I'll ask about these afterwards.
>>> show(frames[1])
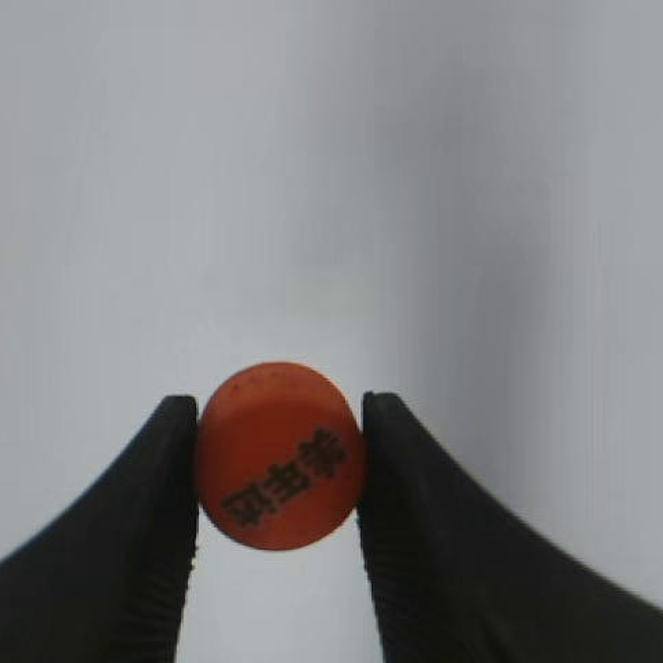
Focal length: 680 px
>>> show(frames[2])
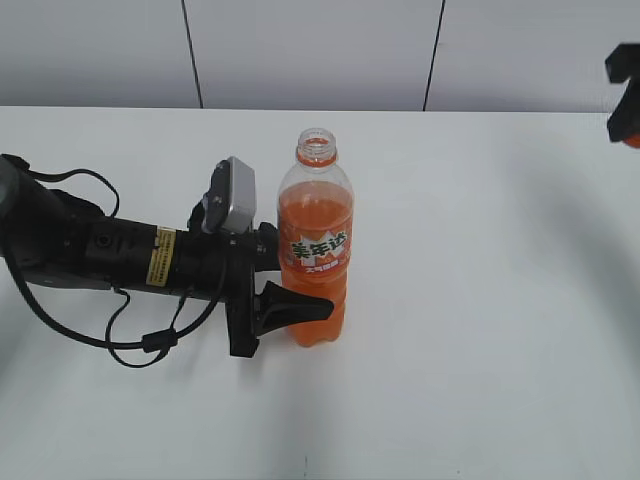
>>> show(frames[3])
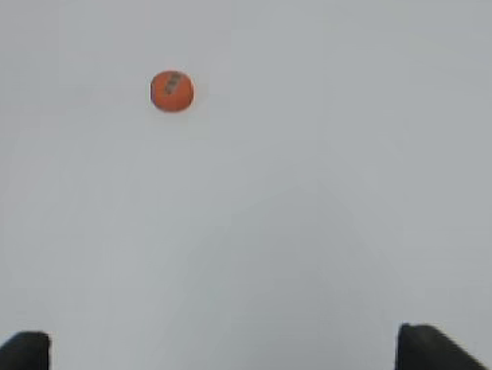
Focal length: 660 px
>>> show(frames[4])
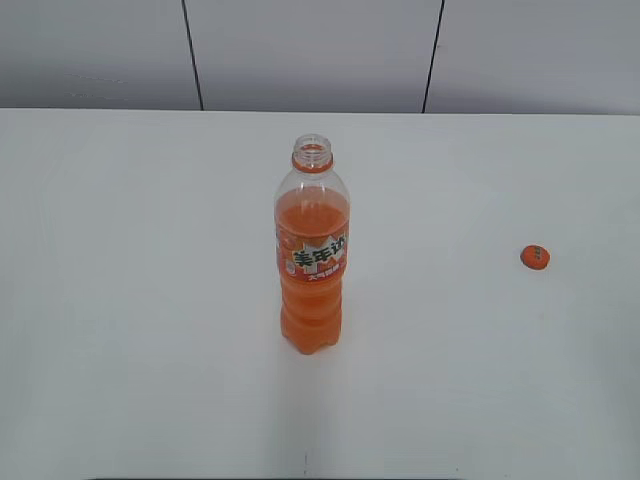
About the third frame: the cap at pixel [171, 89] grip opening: 3.0 centimeters.
